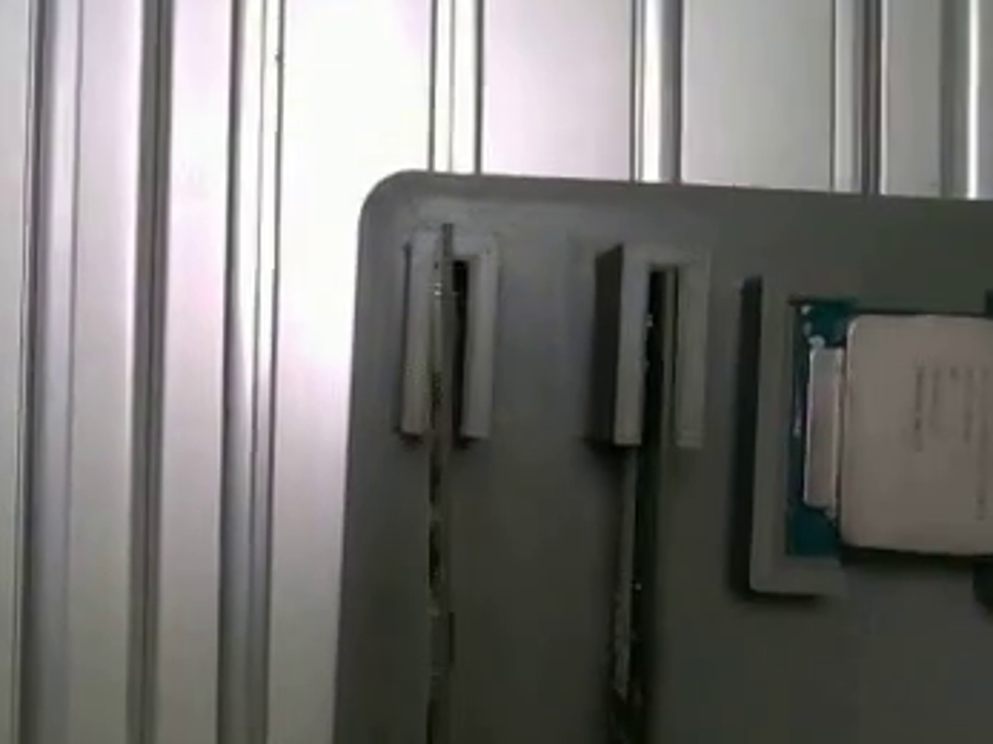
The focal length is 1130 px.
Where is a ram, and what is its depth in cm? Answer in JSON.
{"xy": [436, 502], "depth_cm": 21.1}
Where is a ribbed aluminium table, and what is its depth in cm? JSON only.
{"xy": [72, 390], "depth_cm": 22.3}
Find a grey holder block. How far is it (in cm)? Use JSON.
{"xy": [553, 645], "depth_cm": 21.3}
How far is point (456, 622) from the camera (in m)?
0.214
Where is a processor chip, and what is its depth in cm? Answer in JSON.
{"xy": [934, 424], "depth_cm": 20.0}
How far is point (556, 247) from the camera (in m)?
0.216
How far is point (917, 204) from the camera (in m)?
0.216
